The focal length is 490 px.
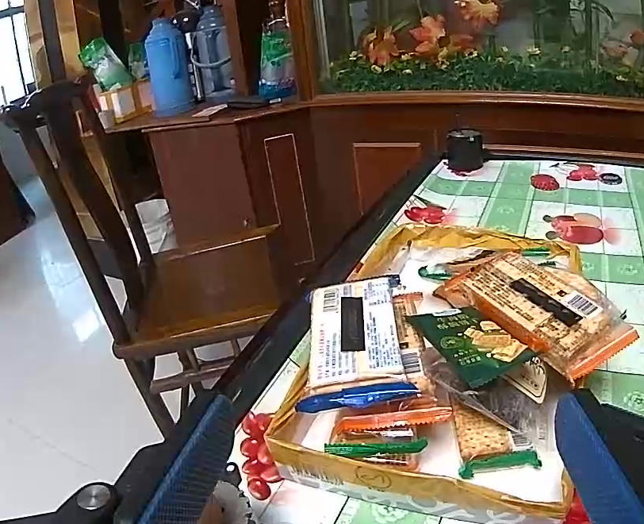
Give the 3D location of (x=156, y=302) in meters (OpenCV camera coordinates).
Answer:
(-0.374, 0.090, 1.057)

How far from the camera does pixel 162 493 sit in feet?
0.261

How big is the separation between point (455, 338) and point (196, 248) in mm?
1072

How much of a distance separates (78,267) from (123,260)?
1756 millimetres

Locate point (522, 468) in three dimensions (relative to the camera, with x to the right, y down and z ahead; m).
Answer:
(0.121, 0.129, 0.267)

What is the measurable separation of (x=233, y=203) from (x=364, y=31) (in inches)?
28.26

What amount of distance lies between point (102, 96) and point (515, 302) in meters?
1.915

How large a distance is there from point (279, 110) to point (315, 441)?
53.96 inches

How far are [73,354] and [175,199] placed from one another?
75.9 cm

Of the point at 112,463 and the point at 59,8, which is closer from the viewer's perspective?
the point at 112,463

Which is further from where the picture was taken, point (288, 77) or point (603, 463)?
point (288, 77)

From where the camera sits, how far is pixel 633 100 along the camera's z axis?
1118 millimetres

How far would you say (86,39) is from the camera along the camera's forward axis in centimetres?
173.2

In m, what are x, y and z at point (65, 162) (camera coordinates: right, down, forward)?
(-0.520, -0.195, 0.872)

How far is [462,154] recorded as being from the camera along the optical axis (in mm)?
725

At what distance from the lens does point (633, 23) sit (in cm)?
107.1

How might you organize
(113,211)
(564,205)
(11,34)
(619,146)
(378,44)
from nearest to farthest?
(564,205) → (113,211) → (619,146) → (378,44) → (11,34)

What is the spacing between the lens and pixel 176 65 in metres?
1.597

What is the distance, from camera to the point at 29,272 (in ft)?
8.376

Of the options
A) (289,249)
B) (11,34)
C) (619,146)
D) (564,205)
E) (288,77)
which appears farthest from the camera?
(11,34)

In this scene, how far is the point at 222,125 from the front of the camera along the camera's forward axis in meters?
1.523

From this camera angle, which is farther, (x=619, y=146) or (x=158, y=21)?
(x=158, y=21)

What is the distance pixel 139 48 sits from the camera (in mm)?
1814
